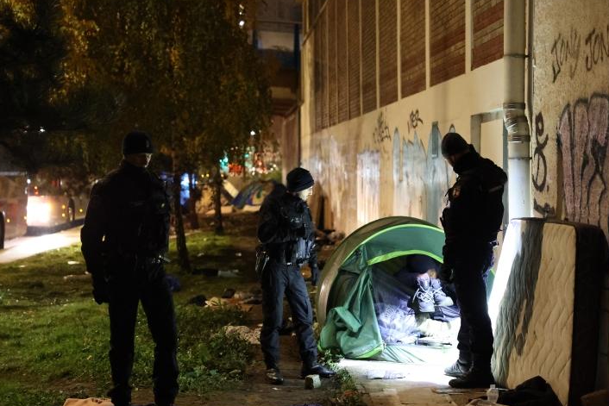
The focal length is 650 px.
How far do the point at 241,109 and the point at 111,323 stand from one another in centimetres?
817

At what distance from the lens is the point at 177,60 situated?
38.0 feet

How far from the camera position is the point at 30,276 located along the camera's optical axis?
1275 centimetres

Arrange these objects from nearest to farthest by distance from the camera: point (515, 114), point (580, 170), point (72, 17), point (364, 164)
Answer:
1. point (580, 170)
2. point (515, 114)
3. point (72, 17)
4. point (364, 164)

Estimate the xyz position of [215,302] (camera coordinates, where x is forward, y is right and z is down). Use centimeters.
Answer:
(965, -132, 148)

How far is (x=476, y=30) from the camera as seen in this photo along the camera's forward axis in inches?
292

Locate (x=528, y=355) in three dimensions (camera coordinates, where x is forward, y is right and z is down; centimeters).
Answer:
(506, 173, 118)

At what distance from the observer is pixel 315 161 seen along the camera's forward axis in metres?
22.1

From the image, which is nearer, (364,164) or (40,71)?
(40,71)

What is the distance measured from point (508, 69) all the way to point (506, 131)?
0.67 meters

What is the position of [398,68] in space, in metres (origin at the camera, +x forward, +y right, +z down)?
(10.99, 1.58, -2.26)

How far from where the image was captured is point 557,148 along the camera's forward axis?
5311 millimetres

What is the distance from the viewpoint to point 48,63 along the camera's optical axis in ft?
26.6

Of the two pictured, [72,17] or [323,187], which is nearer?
[72,17]

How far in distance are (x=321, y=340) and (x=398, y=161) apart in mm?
4920

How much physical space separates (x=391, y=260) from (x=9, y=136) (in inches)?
203

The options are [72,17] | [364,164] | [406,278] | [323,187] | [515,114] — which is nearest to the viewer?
[515,114]

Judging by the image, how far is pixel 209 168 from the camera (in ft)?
42.8

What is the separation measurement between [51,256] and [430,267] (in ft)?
36.3

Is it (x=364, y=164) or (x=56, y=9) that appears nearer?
(x=56, y=9)

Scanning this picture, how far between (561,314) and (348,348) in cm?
241

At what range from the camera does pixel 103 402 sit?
4855 mm

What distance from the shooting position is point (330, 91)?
1845cm
